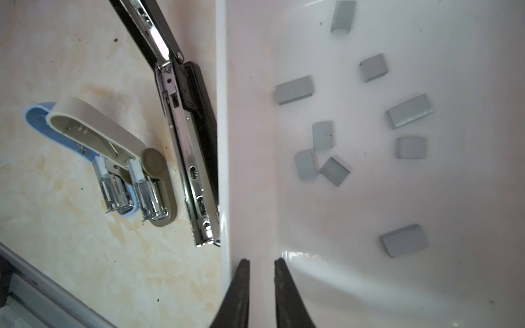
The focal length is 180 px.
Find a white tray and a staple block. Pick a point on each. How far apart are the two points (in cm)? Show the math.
White tray: pixel (451, 46), depth ≈ 11.6 cm
Staple block: pixel (405, 240), depth ≈ 12.2 cm
Gap across the image ≈ 12.0 cm
Depth gap = 12.2 - 11.6 = 0.6 cm
Distance = √(gap across the image² + depth gap²) = √(12.0² + 0.6²) = 12.0 cm
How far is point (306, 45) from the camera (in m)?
0.14
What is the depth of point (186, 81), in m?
0.14
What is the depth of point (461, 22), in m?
0.11
